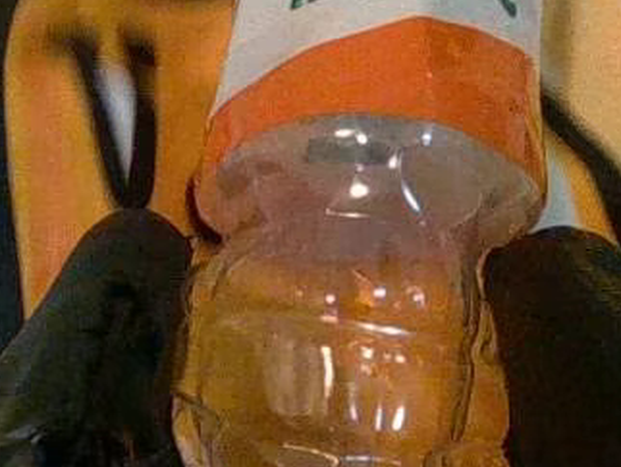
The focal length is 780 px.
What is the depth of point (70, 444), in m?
0.063
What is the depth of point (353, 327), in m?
0.090
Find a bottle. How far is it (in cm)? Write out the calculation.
Pixel: (375, 155)
Edge pixels: (197, 187), (540, 197)
Size in pixels = √((540 − 197)² + (197 − 187)²) = 343 px
Actual size ≈ 4.4 cm
Distance from the camera = focal length × actual size ÷ size in pixels = 780 × 4.4 ÷ 343 = 10.0 cm
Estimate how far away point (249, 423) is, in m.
0.088
